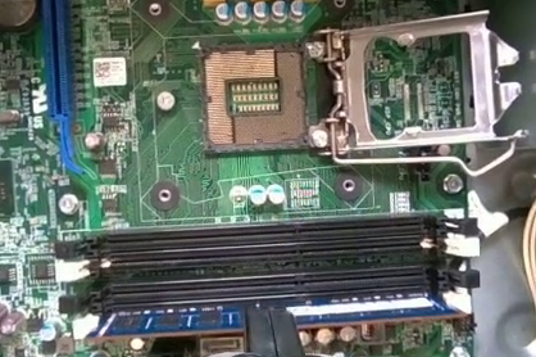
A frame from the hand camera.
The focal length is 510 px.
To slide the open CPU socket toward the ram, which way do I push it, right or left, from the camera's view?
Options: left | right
right
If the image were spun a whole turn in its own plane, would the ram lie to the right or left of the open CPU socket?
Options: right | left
right
